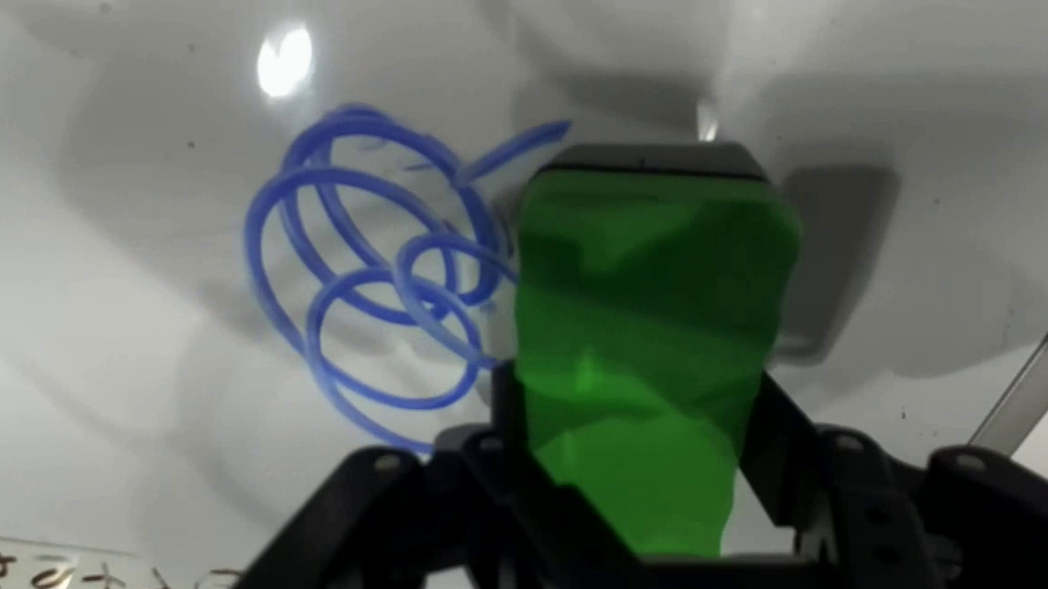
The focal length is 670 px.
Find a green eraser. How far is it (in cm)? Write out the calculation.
Pixel: (657, 277)
Edges: (518, 347), (770, 352)
Size in the image = √((770 - 518)² + (352 - 347)²) = 252 px
Real size ≈ 5.3 cm
Depth = focal length × real size / size in the image = 670 × 5.3 / 252 = 14.1 cm
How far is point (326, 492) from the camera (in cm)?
10.9
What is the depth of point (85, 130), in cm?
14.3
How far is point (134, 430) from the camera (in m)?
0.186
